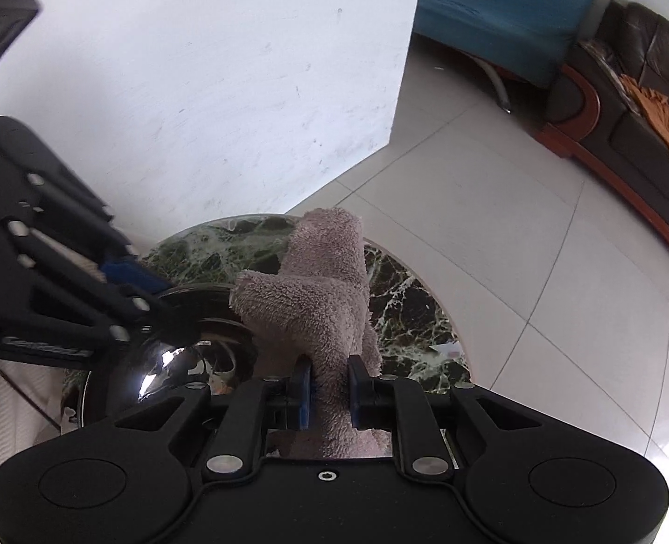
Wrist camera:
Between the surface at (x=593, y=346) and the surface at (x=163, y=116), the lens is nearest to the surface at (x=163, y=116).
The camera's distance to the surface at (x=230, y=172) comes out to 692 mm.
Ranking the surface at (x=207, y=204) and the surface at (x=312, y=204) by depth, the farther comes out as the surface at (x=312, y=204).
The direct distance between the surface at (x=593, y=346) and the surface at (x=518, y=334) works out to 297 mm.
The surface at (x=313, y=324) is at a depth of 141 mm.
